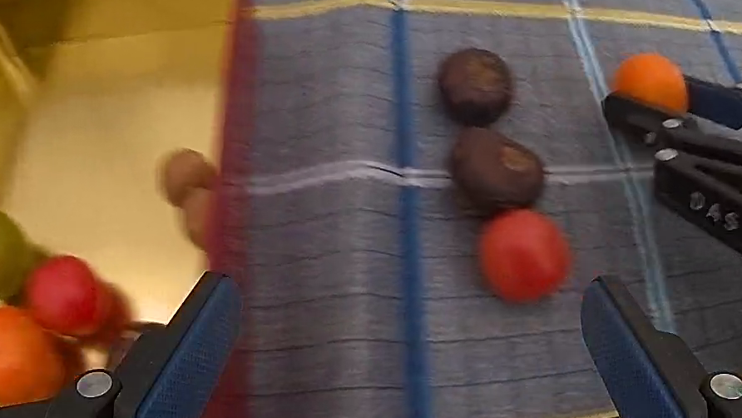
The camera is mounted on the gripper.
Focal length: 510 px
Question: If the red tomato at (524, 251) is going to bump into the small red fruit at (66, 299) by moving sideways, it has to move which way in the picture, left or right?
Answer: Left.

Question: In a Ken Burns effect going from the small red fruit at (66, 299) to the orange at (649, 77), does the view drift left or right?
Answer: Right.

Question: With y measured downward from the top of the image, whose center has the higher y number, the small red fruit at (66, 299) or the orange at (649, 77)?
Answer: The small red fruit.

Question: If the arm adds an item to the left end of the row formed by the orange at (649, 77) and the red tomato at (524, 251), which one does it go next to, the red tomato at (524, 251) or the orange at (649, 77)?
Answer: The red tomato.

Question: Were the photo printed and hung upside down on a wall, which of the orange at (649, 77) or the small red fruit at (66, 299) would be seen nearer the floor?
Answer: The orange.

